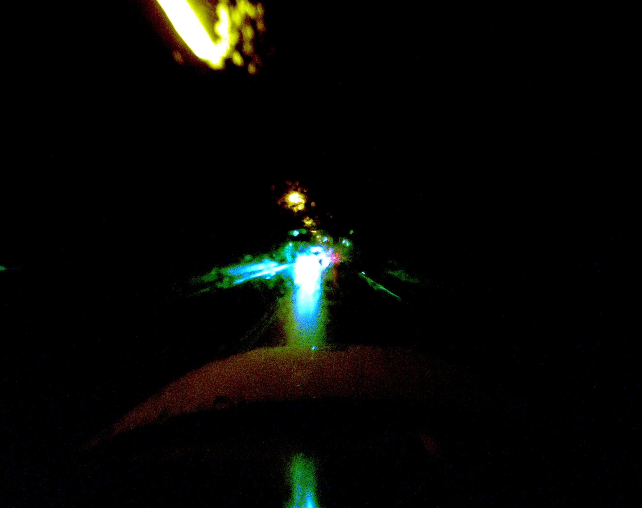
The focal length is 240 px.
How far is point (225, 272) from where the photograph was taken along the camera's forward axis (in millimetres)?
15459

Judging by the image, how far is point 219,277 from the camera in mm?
14485

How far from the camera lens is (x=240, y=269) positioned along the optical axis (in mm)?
18296

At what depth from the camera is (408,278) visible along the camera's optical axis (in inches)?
407

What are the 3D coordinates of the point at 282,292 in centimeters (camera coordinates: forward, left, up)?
(893, 160, -148)

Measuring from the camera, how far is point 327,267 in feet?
85.6

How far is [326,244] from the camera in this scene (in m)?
26.1

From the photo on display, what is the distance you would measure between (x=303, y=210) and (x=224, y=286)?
32.8 feet

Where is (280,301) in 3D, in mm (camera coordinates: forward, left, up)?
(7557, 1402, -1515)

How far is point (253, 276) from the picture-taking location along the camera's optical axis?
639 inches

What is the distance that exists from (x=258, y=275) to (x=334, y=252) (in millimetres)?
10450

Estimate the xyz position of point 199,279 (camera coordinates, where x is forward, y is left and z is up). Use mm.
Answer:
(12208, 6391, -1326)

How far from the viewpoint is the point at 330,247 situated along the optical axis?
26.2 m

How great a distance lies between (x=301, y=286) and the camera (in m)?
10.9
